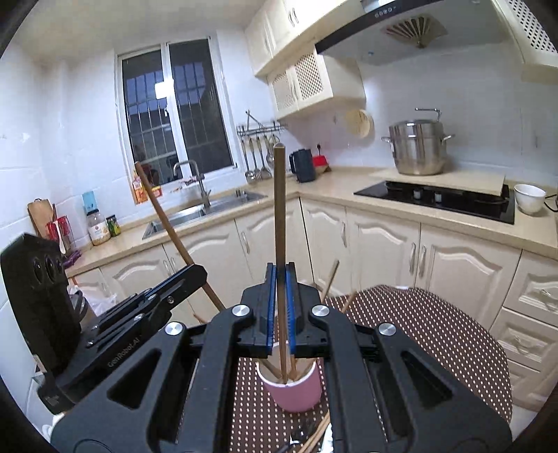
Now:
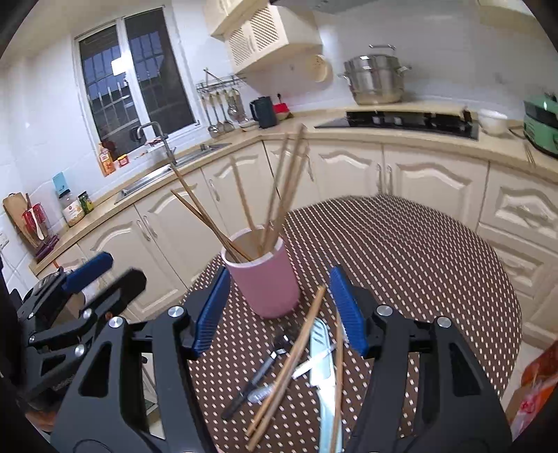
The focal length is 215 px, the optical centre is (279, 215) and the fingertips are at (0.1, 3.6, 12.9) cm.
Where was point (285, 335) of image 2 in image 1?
[302, 431]
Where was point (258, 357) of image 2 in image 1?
[275, 443]
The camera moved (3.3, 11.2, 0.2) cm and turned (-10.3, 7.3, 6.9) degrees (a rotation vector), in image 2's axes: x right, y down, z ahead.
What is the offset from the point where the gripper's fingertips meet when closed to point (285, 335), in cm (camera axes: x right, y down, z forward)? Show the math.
In image 1: (302, 431)
Lens distortion: too large to triangulate
Estimated depth ≈ 24.6 cm
Right of the camera ≈ 0.8 cm
Down from the camera ≈ 15.5 cm
Offset = (right, down, depth) − fingertips = (0.8, 15.5, 24.6) − (0.1, 3.6, 12.9) = (0.7, 11.9, 11.7) cm
Would closing now pinch that exact spot? no
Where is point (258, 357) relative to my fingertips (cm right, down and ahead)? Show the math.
In image 1: (275, 443)
Lens distortion: too large to triangulate
Estimated depth ≈ 22.7 cm
Right of the camera ≈ -2.7 cm
Down from the camera ≈ 17.9 cm
Offset = (right, down, depth) − fingertips = (-2.7, 17.9, 22.7) − (0.1, 3.6, 12.9) = (-2.8, 14.3, 9.8) cm
Would closing now pinch that exact spot? no
